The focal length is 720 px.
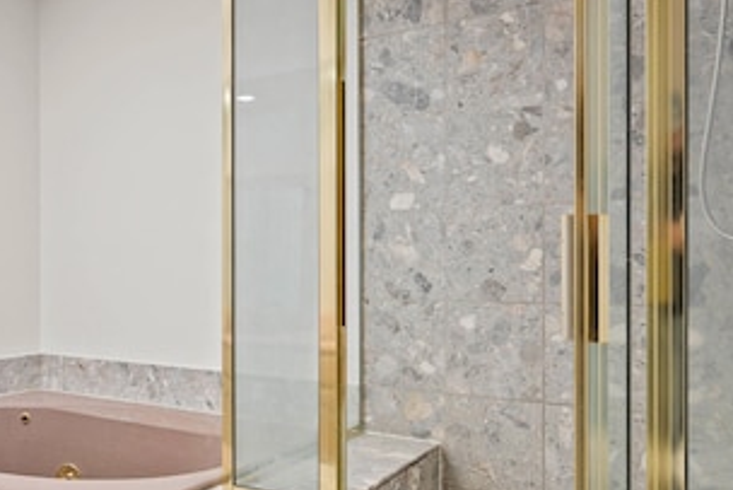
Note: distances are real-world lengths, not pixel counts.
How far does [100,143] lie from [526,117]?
187 centimetres

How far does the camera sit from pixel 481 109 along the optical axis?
2.49 meters

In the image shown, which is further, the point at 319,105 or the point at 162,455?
the point at 162,455

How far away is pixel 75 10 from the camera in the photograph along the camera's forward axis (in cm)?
326

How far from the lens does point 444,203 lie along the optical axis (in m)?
2.53

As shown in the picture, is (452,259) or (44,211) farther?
(44,211)

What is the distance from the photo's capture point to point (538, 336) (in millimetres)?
2392

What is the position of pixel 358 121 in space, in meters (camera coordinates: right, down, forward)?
(-0.05, -0.43, 2.61)

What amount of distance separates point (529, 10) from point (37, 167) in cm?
230

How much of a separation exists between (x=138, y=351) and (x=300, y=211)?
1547 millimetres

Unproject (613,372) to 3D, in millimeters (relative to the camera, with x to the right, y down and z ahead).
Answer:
(336, 181, 1069)

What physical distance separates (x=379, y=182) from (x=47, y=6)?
1960mm

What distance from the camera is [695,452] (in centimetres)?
87

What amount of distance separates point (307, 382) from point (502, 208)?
38.0 inches

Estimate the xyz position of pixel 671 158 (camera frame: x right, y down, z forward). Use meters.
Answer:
(0.33, -0.09, 0.88)

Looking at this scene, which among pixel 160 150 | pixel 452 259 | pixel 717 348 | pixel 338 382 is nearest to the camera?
pixel 717 348

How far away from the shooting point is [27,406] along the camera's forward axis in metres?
2.82

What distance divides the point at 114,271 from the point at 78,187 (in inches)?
18.1

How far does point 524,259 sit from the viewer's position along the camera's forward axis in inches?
95.2

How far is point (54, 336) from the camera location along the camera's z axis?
3.26m

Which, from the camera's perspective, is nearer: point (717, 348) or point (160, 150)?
point (717, 348)

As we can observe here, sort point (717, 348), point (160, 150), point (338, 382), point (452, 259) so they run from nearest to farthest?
point (717, 348)
point (338, 382)
point (452, 259)
point (160, 150)

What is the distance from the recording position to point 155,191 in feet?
9.98
